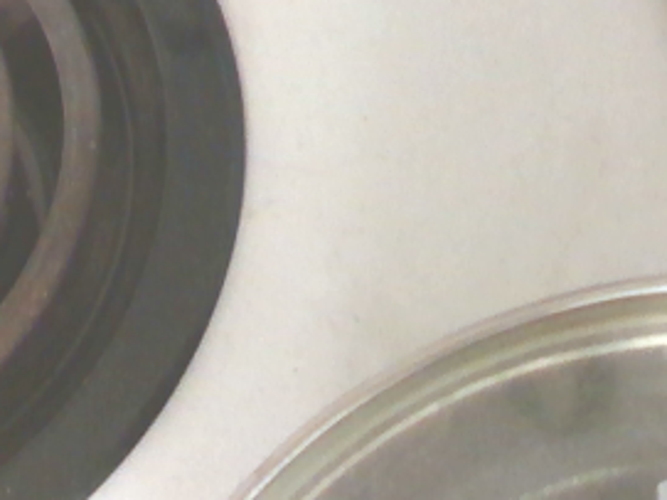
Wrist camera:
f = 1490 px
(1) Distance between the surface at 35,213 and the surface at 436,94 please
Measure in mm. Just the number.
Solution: 86
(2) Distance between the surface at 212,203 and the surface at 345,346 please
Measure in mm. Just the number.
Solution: 41
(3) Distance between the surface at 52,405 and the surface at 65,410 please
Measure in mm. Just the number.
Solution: 3
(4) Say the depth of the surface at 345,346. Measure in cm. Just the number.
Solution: 29.8
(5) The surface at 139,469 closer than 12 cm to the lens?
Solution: no
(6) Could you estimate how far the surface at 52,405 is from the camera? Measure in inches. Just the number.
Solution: 11.7
